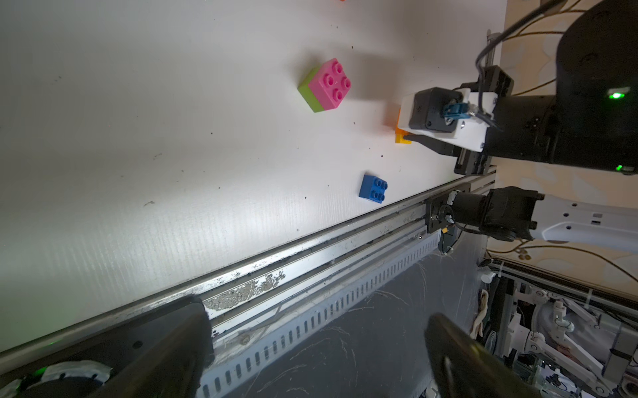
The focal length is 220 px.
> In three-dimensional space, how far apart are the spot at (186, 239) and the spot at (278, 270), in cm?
Approximately 10.2 centimeters
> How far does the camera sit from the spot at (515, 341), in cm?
Approximately 105.3 centimeters
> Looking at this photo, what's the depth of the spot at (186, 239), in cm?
Approximately 19.4 centimeters
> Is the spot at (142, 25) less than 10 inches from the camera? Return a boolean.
True
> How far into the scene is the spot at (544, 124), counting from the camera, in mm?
Approximately 209 millimeters
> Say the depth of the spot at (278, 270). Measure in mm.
Approximately 254 millimeters
